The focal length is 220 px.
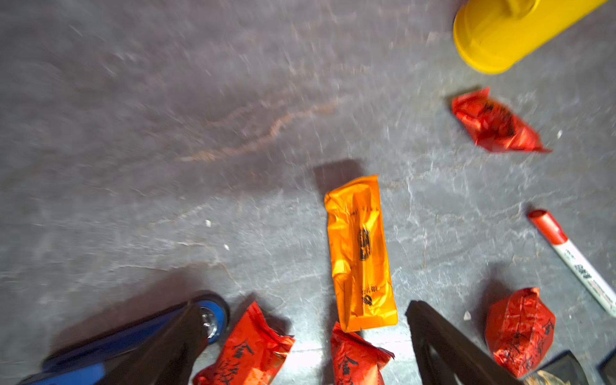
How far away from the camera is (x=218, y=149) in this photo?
226mm

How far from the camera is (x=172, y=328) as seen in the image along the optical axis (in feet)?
0.253

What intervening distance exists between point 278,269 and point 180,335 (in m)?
0.142

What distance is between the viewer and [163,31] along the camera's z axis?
0.764 feet

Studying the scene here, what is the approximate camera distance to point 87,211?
8.18 inches

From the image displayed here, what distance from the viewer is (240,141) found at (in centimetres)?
22.9

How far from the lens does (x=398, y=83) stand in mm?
253

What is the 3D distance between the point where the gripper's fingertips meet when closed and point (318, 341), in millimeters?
151

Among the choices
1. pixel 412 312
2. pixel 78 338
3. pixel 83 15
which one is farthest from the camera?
pixel 83 15

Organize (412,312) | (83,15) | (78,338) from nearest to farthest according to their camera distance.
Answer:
1. (412,312)
2. (78,338)
3. (83,15)

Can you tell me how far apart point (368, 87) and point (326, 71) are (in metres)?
0.051

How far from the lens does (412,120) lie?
9.83 inches

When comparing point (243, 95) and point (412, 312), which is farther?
point (243, 95)

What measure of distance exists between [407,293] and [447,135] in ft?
0.572

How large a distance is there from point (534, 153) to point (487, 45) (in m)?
0.134

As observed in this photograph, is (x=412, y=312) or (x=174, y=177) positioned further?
(x=174, y=177)

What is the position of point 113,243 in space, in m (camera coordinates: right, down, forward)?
(-0.184, 0.047, 0.207)

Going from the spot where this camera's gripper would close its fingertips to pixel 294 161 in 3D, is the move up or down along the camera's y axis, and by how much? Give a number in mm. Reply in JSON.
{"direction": "up", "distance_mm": 80}

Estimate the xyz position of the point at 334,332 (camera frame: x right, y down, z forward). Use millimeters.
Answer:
(27, 123, 200)

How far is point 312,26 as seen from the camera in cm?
25.0

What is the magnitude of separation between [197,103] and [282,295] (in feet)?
0.673

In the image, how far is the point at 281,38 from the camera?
24.5 centimetres

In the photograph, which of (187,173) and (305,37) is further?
(305,37)

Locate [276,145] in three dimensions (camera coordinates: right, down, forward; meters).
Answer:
(-0.032, -0.045, 0.232)

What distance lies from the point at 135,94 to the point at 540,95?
47.2cm

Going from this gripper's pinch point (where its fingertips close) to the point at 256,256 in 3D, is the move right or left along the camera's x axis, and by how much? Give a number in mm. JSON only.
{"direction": "left", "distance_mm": 50}

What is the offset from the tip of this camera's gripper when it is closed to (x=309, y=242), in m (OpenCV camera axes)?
(0.004, -0.001, 0.130)
